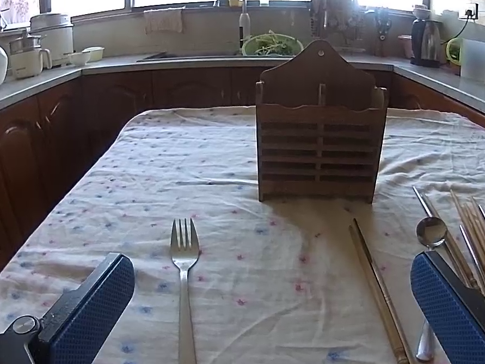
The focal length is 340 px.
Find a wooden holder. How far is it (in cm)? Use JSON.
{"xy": [320, 110], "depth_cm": 36.1}
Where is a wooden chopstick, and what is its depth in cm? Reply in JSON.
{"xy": [375, 282], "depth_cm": 27.0}
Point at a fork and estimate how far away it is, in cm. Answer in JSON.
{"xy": [184, 241], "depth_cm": 31.9}
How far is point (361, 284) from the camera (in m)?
0.268
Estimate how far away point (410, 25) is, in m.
1.768
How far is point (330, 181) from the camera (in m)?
0.395
